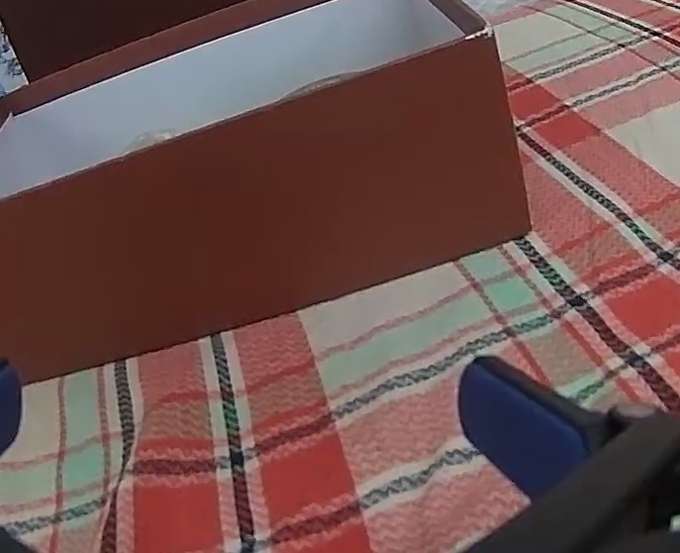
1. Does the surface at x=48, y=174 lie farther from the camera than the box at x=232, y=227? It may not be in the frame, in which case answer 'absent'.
Yes
